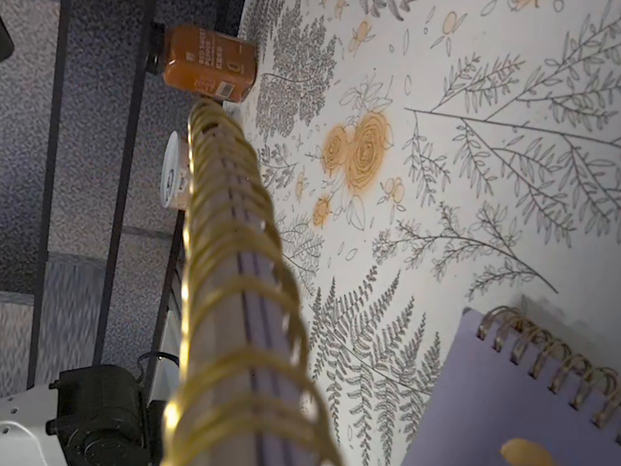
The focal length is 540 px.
Which is the more distant of point (80, 314) and point (171, 193)?
A. point (80, 314) B. point (171, 193)
-> A
Camera distance of point (372, 212)?
A. 643 mm B. 455 mm C. 228 mm D. 322 mm
-> D
Need the closer of point (475, 361) and point (416, 97) to the camera.
A. point (475, 361) B. point (416, 97)
-> A
Estimate the distance from the camera to point (578, 300).
A. 377 mm B. 718 mm C. 198 mm
-> C
Range to point (559, 292)?
A. 108 mm B. 57 mm C. 205 mm D. 30 mm
-> C
